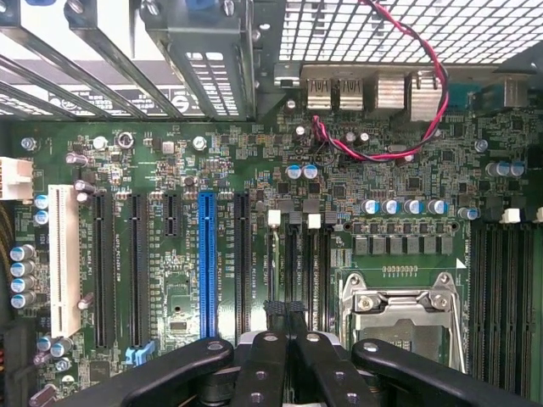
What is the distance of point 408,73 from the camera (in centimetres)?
17.2

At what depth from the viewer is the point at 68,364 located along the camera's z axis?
19.9 cm

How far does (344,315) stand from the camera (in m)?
0.20

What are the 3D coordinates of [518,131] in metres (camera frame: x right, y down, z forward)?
(0.154, -0.047, 0.205)

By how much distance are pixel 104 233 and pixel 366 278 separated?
15.7cm

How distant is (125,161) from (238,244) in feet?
0.27

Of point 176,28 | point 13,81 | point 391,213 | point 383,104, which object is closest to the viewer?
point 176,28

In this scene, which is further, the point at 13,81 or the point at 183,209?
the point at 183,209

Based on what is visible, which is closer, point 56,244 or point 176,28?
point 176,28

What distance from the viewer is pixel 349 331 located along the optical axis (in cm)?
20.2

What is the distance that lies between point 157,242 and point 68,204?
0.05 m

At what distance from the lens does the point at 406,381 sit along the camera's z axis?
88 millimetres

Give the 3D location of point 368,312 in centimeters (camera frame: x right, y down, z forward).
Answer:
(5.9, 6.3, 20.1)

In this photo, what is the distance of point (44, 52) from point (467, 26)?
15.1cm

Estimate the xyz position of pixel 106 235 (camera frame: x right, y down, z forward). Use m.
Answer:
(-0.095, 0.016, 0.193)

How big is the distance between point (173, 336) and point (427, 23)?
0.669ft

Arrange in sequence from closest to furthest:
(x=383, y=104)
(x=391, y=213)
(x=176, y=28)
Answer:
(x=176, y=28) → (x=383, y=104) → (x=391, y=213)

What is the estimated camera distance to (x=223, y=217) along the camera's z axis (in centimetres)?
20.0

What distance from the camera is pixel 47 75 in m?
0.13

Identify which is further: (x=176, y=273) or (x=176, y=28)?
(x=176, y=273)

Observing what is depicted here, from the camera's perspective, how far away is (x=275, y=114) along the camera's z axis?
199 millimetres

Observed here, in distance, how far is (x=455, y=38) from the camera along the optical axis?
0.14 metres

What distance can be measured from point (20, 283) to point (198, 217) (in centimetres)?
10.9
